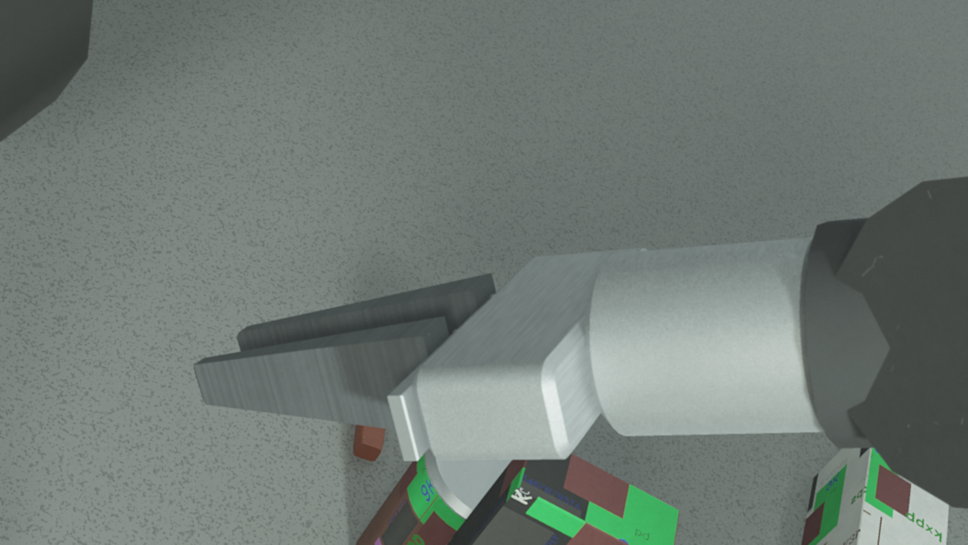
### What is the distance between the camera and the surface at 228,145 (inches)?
about 40.4 inches

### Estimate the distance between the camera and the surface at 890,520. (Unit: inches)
about 37.4 inches

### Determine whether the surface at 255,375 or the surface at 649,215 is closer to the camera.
the surface at 255,375

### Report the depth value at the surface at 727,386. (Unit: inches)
about 17.9 inches

